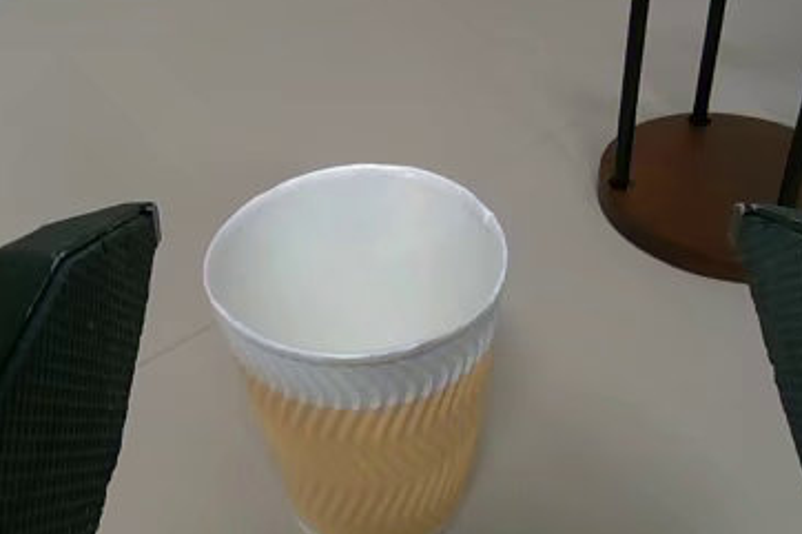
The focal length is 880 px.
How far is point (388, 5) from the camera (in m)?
0.53
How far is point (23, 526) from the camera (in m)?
0.07
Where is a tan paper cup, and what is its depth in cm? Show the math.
Location: (355, 282)
Edges: (318, 171), (454, 511)
Apparent size = sqrt((454 - 318)**2 + (511 - 171)**2) = 366 px
Real size ~ 9.9 cm
Distance = focal length * real size / apparent size = 880 * 9.9 / 366 = 23.8 cm
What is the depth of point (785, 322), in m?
0.09
